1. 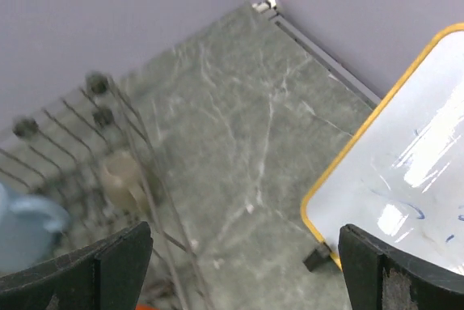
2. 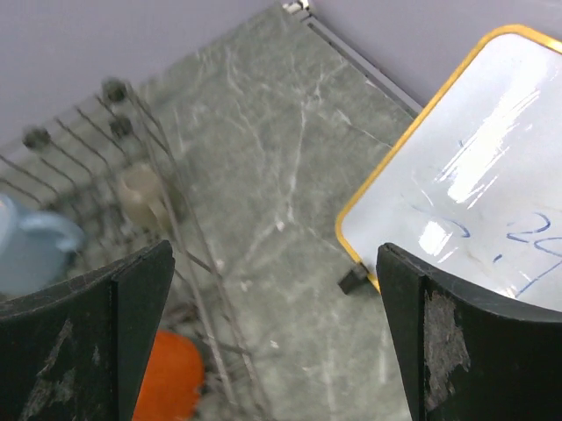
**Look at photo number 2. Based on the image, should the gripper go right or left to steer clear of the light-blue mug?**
right

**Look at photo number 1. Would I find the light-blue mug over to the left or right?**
left

